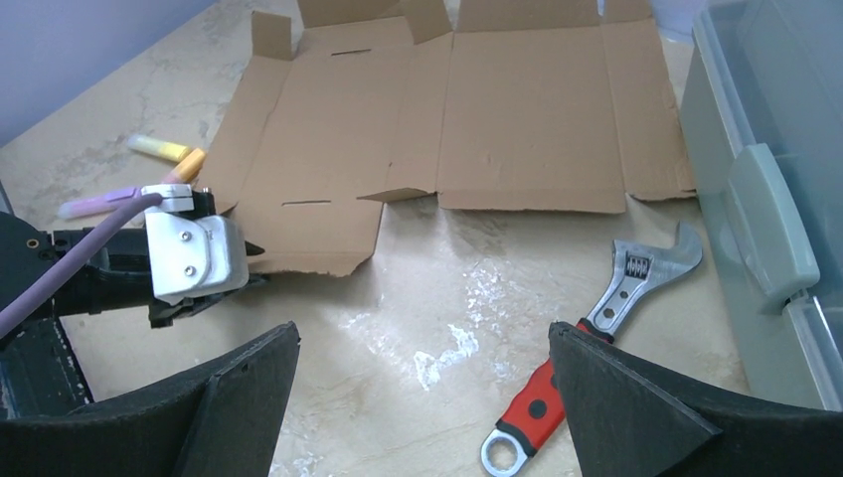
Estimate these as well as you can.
Of the box at pixel (507, 114) and the grey-green plastic toolbox at pixel (762, 101), which do my fingertips lie closer to?
the grey-green plastic toolbox
Approach-axis distance from fingertips to the wrench at pixel (651, 267), please.
approx. 144mm
left/right distance from the fingertips to the wrench at pixel (651, 267)
right: 183mm
